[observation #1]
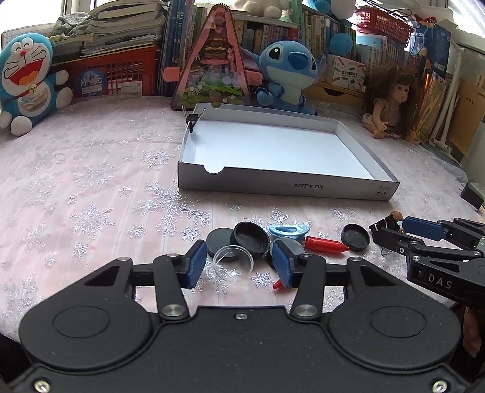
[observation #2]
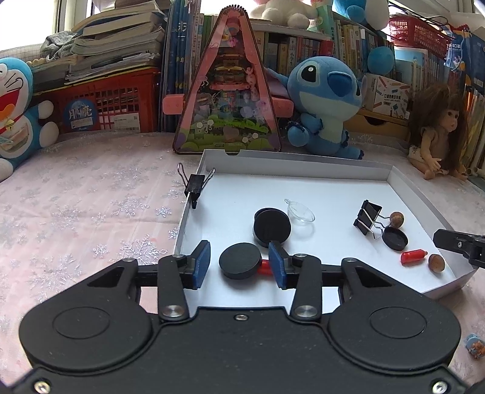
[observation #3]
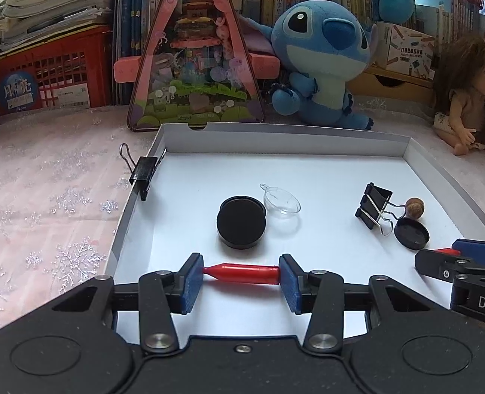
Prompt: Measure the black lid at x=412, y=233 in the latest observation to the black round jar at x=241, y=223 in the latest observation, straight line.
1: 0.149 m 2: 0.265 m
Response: 1

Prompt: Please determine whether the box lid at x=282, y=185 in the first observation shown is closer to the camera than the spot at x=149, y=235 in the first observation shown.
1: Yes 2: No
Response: 2

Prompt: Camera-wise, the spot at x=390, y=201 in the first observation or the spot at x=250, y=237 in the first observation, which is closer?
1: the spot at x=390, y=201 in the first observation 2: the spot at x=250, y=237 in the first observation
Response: 2

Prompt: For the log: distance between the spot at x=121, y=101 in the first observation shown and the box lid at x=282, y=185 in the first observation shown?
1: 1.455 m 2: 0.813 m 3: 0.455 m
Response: 3

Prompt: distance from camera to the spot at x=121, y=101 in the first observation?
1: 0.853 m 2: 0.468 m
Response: 2

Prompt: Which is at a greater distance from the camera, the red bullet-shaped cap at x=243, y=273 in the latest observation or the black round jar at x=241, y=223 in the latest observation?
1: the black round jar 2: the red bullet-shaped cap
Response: 1

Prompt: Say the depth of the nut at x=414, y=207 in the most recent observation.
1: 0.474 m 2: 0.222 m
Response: 2

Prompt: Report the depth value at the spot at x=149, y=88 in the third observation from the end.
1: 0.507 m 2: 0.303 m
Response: 1

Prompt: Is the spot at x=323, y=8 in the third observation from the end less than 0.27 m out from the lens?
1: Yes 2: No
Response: 2

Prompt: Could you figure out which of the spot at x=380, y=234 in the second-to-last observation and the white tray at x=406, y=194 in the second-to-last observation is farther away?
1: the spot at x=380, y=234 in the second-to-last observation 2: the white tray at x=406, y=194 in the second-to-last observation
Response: 2

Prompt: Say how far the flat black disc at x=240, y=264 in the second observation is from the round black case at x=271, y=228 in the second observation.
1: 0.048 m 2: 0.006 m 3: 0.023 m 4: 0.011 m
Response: 1

